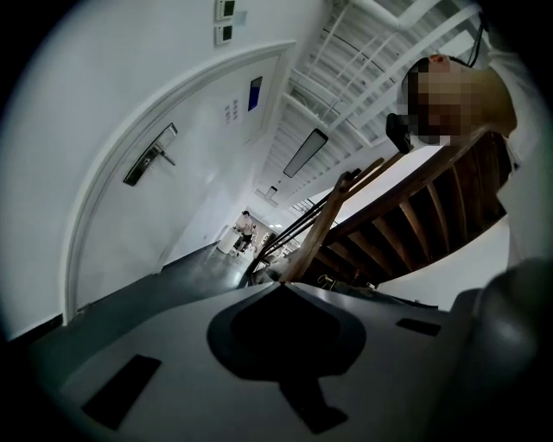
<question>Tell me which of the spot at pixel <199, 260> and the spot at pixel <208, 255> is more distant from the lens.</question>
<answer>The spot at pixel <208, 255> sits farther back.</answer>
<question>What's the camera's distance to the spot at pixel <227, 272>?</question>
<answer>The spot at pixel <227, 272> sits about 2.46 meters away.</answer>
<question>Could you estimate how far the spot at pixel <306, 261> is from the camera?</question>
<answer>It's 1.32 meters away.</answer>
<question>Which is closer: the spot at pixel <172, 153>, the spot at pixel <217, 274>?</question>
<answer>I'd say the spot at pixel <172, 153>.</answer>
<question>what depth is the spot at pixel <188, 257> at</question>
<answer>The depth is 1.89 meters.</answer>
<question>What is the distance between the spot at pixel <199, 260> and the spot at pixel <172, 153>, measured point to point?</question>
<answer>Estimated: 2.07 meters.</answer>
